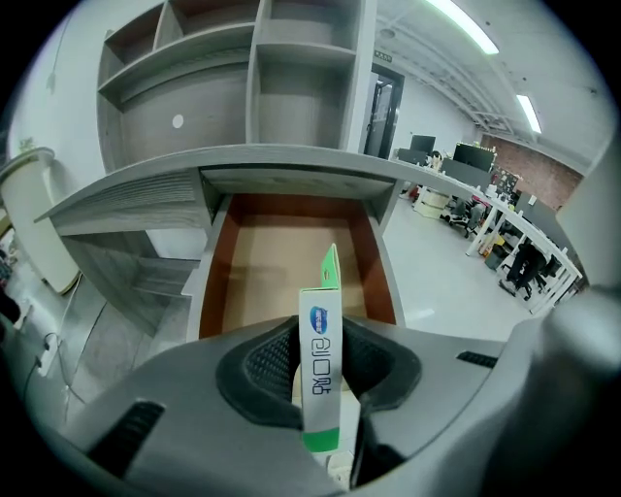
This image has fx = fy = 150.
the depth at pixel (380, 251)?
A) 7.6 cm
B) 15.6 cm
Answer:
B
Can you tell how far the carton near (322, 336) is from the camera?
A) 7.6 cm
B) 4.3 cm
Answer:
A
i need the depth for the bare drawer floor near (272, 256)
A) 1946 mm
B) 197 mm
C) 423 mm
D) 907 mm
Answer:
B
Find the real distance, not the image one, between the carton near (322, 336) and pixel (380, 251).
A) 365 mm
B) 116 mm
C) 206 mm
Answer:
B
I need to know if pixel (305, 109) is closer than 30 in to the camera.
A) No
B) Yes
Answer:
B
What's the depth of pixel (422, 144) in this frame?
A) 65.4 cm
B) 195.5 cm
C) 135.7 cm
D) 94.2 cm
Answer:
B
